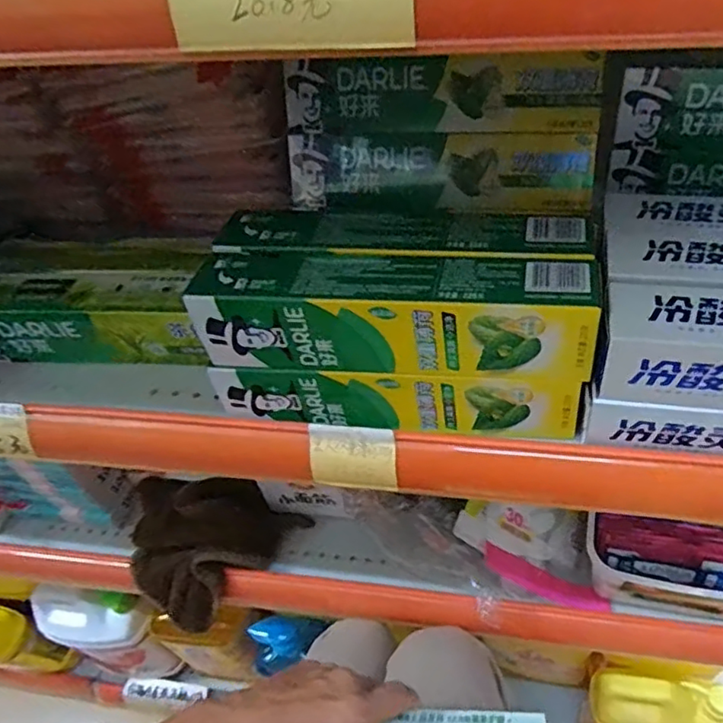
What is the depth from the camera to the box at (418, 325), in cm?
36.4
